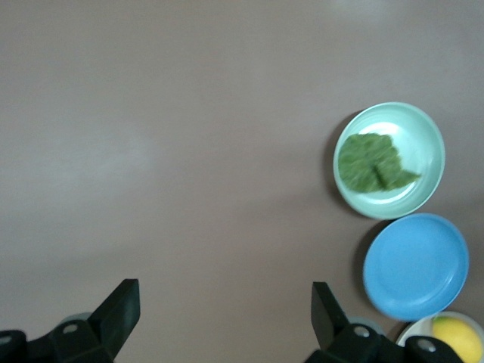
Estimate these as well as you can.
Relative to where the lemon is in the frame, is the blue plate at (416,268) up or down?
up
Is the blue plate at (416,268) less than 39 centimetres wide from edge to edge?
yes
Does the lemon have to shift right or left so it's in the horizontal middle of the photo?
left
